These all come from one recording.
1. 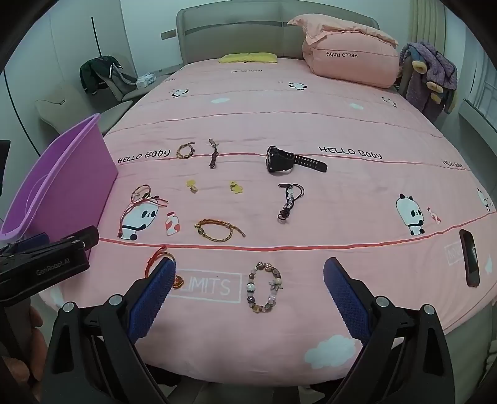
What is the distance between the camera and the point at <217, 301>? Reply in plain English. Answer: Relative to the camera, the point at <217, 301> sits at a depth of 9.9 in.
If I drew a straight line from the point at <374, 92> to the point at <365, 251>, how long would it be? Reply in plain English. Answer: The vector from the point at <374, 92> to the point at <365, 251> has a length of 43.7 in.
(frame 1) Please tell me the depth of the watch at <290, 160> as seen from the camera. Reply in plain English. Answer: The distance between the camera and the watch at <290, 160> comes out to 15.0 in.
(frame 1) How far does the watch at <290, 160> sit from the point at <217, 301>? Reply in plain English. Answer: Straight-line distance, the point at <217, 301> to the watch at <290, 160>: 11.8 in.
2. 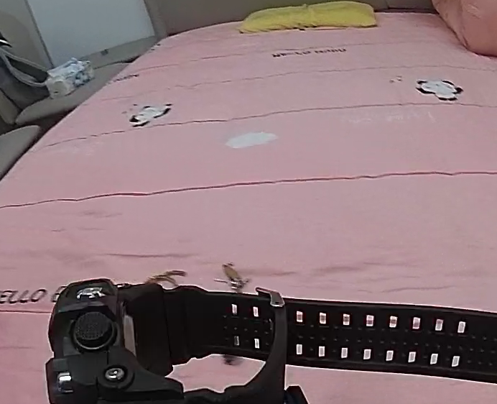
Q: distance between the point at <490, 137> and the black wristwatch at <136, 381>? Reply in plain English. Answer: distance from the point at <490, 137> to the black wristwatch at <136, 381> is roughly 26.5 in
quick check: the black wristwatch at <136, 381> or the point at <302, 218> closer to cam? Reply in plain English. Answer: The nearer to the camera, of the black wristwatch at <136, 381> and the point at <302, 218>, is the black wristwatch at <136, 381>.
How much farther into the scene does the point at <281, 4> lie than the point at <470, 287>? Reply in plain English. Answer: Taking the point at <470, 287> as the reference, the point at <281, 4> is farther away by 49.0 in.
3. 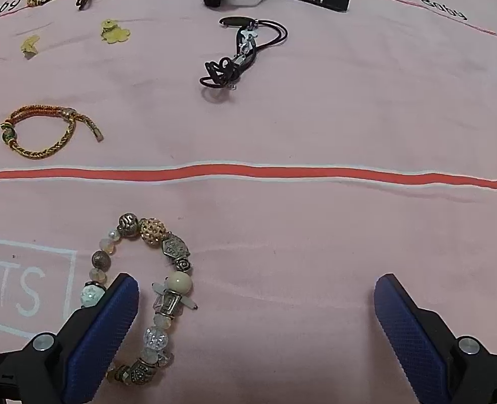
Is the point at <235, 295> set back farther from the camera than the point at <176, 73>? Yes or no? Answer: no
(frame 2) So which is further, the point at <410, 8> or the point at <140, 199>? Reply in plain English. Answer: Comparing the point at <410, 8> with the point at <140, 199>, the object at greater depth is the point at <410, 8>.
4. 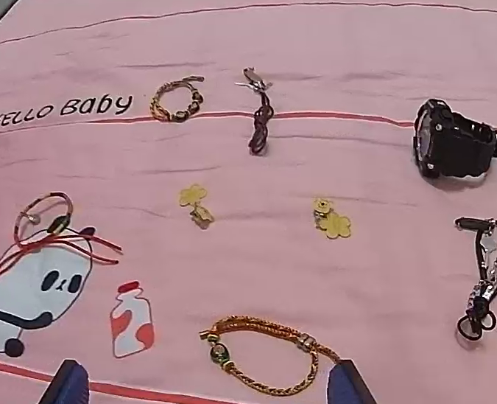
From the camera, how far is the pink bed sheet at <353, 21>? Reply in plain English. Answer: From where the picture was taken, the pink bed sheet at <353, 21> is about 19.1 in away.
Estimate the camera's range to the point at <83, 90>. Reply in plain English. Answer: The distance between the lens and the point at <83, 90> is 18.2 in.
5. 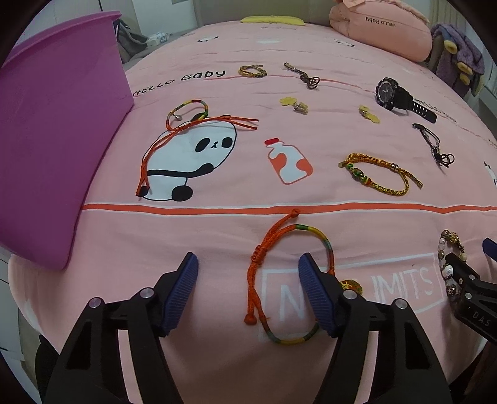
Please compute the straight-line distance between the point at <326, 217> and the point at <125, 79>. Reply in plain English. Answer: The distance separating the point at <326, 217> and the point at <125, 79> is roughly 13.6 in.
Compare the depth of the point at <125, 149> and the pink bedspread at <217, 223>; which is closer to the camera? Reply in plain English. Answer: Of the two, the point at <125, 149> and the pink bedspread at <217, 223>, the one nearest the camera is the pink bedspread at <217, 223>.
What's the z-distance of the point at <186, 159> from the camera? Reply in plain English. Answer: Looking through the camera, the point at <186, 159> is about 6.3 in away.
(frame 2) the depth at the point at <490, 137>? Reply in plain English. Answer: The depth of the point at <490, 137> is 23.8 in.
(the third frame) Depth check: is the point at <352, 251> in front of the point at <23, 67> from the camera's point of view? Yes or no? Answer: yes
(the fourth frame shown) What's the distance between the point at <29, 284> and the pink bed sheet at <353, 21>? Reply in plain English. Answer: distance from the point at <29, 284> to the pink bed sheet at <353, 21> is roughly 17.0 in
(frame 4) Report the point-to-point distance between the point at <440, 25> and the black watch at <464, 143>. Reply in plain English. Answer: The black watch at <464, 143> lies at a distance from the point at <440, 25> of about 10.0 in.
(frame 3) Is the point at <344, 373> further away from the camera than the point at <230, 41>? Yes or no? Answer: no
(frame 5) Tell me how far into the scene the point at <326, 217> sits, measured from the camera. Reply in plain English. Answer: The distance between the lens and the point at <326, 217> is 4.8 in.
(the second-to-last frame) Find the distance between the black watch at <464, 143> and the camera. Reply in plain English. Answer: The depth of the black watch at <464, 143> is 11.2 in.
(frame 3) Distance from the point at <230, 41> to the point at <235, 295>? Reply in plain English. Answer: The Euclidean distance from the point at <235, 295> to the point at <230, 41> measures 6.7 in.
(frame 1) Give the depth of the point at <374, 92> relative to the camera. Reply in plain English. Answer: The camera depth at the point at <374, 92> is 32.0 in.
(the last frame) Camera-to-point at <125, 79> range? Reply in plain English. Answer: The point at <125, 79> sits 8.2 in from the camera.
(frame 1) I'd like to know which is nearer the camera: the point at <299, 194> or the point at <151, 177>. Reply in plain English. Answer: Of the two, the point at <299, 194> and the point at <151, 177>, the one nearest the camera is the point at <299, 194>.
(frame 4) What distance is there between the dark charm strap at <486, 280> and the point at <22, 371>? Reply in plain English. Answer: The distance separating the dark charm strap at <486, 280> and the point at <22, 371> is roughly 11.5 in.
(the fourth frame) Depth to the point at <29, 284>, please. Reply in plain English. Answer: The point at <29, 284> has a depth from the camera of 11.6 in.
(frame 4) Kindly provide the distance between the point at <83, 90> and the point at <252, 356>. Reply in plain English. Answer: The direct distance between the point at <83, 90> and the point at <252, 356> works out to 14.0 in.
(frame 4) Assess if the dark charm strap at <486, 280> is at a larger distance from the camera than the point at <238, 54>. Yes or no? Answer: no
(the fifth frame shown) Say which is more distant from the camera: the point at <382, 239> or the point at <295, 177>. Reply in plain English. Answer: For the point at <382, 239> versus the point at <295, 177>, the deeper object is the point at <295, 177>.
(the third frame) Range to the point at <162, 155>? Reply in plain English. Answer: The range from the camera to the point at <162, 155> is 6.0 in.
